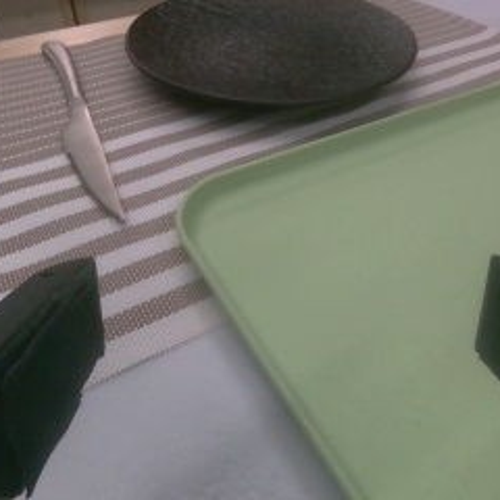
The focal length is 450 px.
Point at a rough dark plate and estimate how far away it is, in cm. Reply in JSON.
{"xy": [278, 53], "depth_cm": 34.0}
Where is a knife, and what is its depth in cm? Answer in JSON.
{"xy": [82, 144], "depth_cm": 26.4}
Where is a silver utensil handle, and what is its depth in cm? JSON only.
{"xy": [53, 48], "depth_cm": 35.0}
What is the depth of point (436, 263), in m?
0.210
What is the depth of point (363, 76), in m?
0.314
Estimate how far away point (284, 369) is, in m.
0.171
